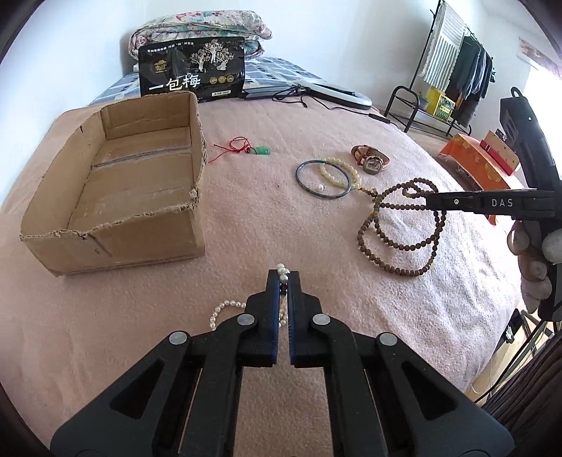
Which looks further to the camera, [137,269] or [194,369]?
[137,269]

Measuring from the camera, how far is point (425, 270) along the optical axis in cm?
19.6

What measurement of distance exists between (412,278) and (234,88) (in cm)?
49.7

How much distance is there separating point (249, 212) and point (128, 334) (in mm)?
157

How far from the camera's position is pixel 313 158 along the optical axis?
30.1 centimetres

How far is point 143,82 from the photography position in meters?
0.292

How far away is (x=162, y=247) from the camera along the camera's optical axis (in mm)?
137

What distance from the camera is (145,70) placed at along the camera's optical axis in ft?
0.920

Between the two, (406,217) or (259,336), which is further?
(406,217)

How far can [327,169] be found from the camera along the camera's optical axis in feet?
0.941

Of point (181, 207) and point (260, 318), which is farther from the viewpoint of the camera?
point (181, 207)

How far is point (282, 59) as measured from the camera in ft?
4.091

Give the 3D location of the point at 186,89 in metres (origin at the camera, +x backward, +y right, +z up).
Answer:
(-0.359, -0.198, 0.275)

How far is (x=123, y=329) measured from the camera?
0.376ft

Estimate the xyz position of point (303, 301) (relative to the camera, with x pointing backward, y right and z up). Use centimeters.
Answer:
(-9.3, 1.0, -3.6)

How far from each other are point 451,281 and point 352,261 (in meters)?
0.145

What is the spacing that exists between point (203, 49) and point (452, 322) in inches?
23.73

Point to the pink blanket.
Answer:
[246, 218]
